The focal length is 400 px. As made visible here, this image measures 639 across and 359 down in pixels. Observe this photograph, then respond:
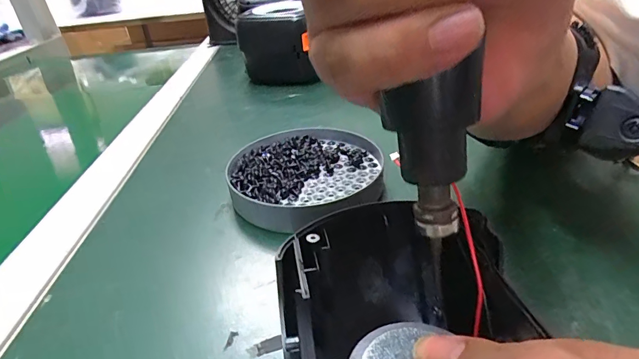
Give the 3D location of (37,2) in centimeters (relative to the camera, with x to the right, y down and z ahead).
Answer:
(-60.2, -37.7, 86.0)

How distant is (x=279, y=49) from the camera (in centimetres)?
53.2

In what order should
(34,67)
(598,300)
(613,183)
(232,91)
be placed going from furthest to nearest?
(34,67)
(232,91)
(613,183)
(598,300)

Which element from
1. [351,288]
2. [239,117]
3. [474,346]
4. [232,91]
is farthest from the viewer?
[232,91]

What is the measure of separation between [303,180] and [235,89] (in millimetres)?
275

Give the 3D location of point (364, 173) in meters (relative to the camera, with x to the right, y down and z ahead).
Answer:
(0.033, -0.004, 0.298)

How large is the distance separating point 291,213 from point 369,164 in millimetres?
85

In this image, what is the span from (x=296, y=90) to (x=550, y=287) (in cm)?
37.5

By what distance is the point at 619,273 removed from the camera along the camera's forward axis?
0.704 feet

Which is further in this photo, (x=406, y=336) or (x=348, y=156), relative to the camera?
(x=348, y=156)

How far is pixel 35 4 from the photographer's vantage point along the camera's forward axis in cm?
86.1

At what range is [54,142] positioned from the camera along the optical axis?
1.046 metres

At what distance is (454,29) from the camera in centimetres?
9.7

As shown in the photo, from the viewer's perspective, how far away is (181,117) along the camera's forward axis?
43.9 cm

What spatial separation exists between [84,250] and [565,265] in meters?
0.290

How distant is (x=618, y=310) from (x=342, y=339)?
13.7cm

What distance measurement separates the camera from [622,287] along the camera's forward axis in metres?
0.206

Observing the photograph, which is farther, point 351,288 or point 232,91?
point 232,91

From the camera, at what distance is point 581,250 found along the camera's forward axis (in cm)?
22.7

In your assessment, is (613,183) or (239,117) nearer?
(613,183)

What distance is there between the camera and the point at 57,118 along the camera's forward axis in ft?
3.309

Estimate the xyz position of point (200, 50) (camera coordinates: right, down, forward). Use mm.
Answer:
(-218, -235, 738)

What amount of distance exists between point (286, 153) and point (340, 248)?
6.28 inches
